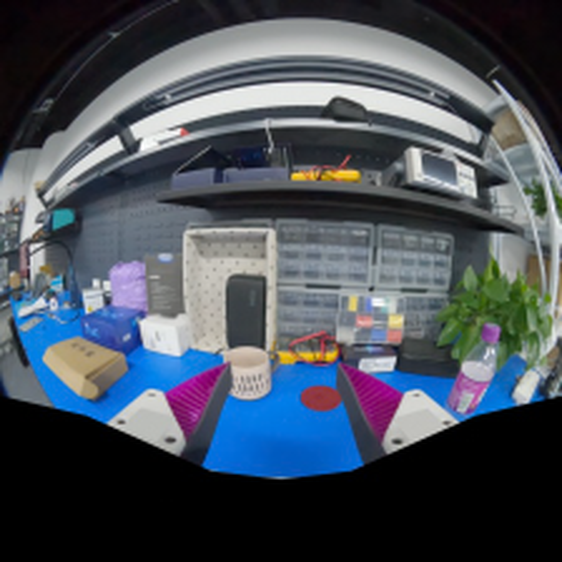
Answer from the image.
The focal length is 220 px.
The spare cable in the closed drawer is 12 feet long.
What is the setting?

It looks like a workshop or lab bench with shelves and a pegboard behind it.

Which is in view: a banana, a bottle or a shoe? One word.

Bottle

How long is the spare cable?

12 feet

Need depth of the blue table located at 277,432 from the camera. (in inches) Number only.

12.4

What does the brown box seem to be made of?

It seems to be made of cardboard.

